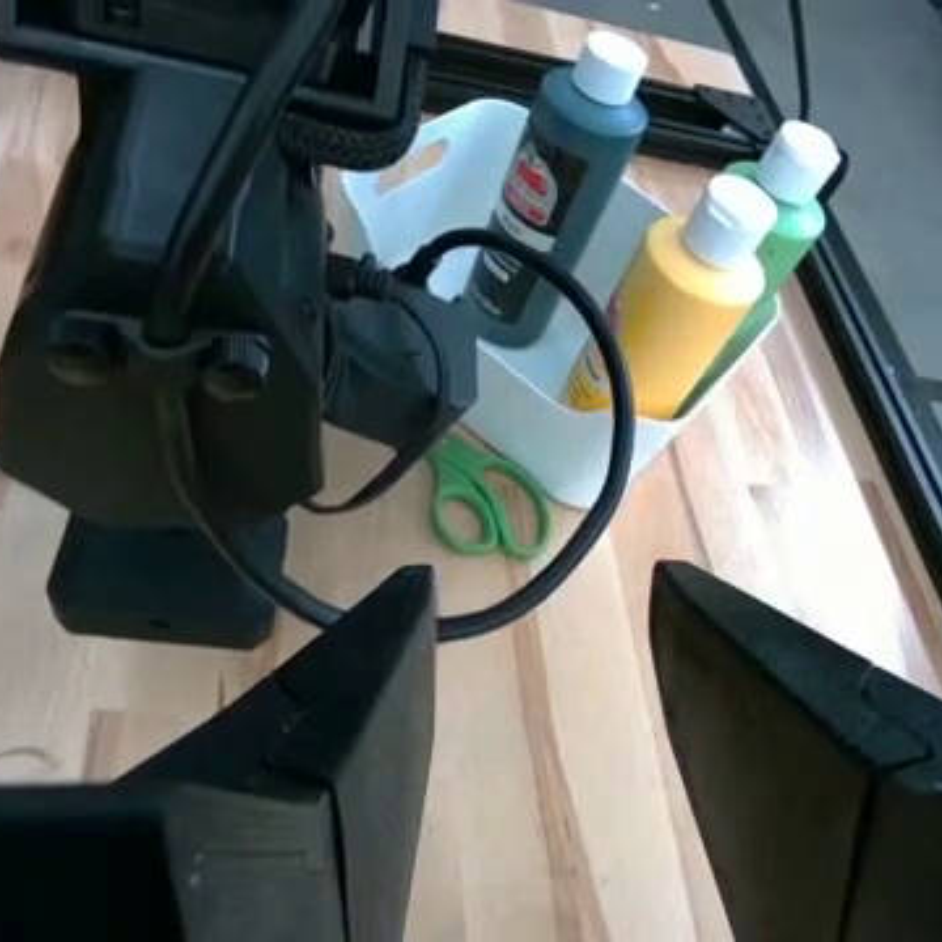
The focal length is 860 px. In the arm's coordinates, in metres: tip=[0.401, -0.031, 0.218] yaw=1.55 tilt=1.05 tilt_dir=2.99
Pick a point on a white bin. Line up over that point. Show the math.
White bin: pixel (524, 393)
Spot straight below the gripper: below the picture
Offset right in the picture ≈ 0.050 m
Offset up in the picture ≈ 0.208 m
Picture right, in the arm's axes = (cos(yaw), sin(yaw)) = (cos(1.55), sin(1.55)) = (0.021, 1.000)
Picture up, in the arm's axes = (-sin(yaw), cos(yaw)) = (-1.000, 0.021)
Move = offset right · picture right + offset up · picture up = 0.050 · (0.021, 1.000) + 0.208 · (-1.000, 0.021) = (-0.207, 0.054) m
New position = tip + move = (0.401, -0.031) + (-0.207, 0.054) = (0.194, 0.023) m
Length of the move = √((-0.207)² + 0.054²) = 0.214 m
Lined up before the move (within 0.02 m)? 0.214 ≥ 0.02, so no
